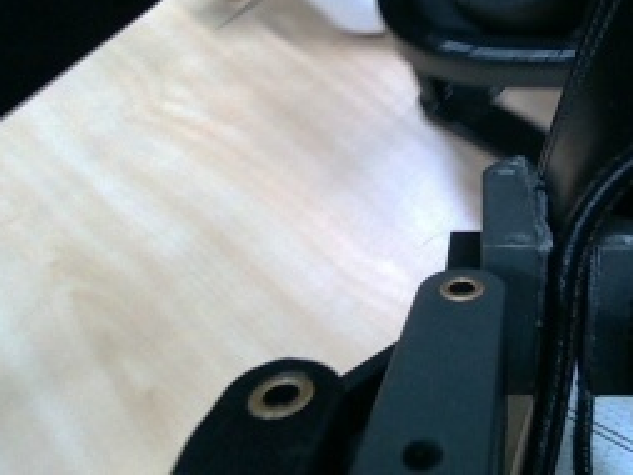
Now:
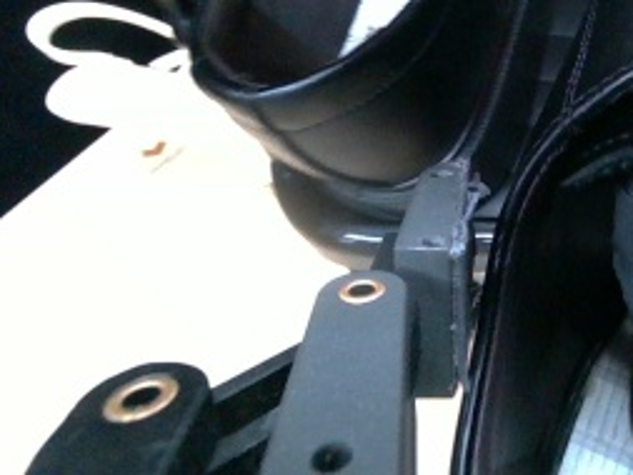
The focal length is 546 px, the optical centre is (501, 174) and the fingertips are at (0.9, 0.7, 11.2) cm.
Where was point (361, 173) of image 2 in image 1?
out of view
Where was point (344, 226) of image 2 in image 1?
[446, 34]
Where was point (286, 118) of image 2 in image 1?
out of view
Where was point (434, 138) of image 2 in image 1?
out of view
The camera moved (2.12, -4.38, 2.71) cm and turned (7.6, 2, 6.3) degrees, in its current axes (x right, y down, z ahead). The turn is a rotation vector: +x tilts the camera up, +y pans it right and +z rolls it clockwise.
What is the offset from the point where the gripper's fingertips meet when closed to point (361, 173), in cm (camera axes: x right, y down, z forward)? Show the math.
Same point in image 1: out of view, so can't triangulate
Estimated depth ≈ 16.6 cm
Right of the camera = (x - centre x) × depth / focal length = (361 - 501) × 16.6 / 546 = -4.3 cm
Down from the camera = (y - centre y) × depth / focal length = (173 - 174) × 16.6 / 546 = 0.0 cm
From the fingertips = (right, down, depth) - fingertips = (-4.3, 0.0, 16.6) - (0.9, 0.7, 11.2) = (-5.2, -0.7, 5.4) cm
Between the fingers? no
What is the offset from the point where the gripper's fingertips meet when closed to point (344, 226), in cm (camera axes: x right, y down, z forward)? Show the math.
Same point in image 1: (446, 34)
Lens distortion: small
With the camera's turn undone = (446, 34) rotated by (-7.6, -2, -6.3) degrees = (417, 116)
Shift in y = 116 - 226 = -110 px
Pixels from centre = 116 - 174 = -58 px
Depth = (focal length × move down - pixels from centre × move ahead) / shift = (546 × (-4.38) - (-58) × 2.71) / (-110) = (-2391.48 - (-157.18)) / (-110) = -2234.3 / (-110) = 20.3 cm
Right of the camera = (x - centre x) × depth / focal length = (344 - 501) × 20.3 / 546 = -5.8 cm
Down from the camera = (y - centre y) × depth / focal length = (226 - 174) × 20.3 / 546 = 1.9 cm
From the fingertips = (right, down, depth) - fingertips = (-5.8, 1.9, 20.3) - (0.9, 0.7, 11.2) = (-6.7, 1.2, 9.1) cm
Between the fingers? no
